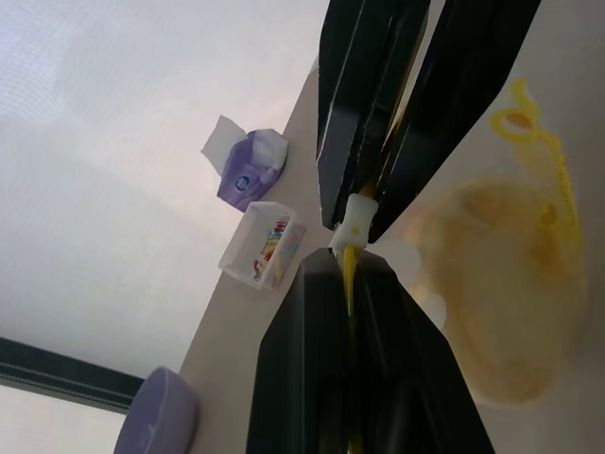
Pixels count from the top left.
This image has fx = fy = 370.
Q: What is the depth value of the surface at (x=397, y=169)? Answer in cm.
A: 8 cm
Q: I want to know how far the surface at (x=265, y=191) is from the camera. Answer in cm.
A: 64 cm
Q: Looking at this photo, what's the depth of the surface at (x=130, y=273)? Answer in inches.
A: 30 in
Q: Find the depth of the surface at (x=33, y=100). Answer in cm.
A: 67 cm
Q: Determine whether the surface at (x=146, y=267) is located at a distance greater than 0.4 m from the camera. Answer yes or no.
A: yes
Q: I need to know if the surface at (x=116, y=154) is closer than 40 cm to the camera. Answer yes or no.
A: no
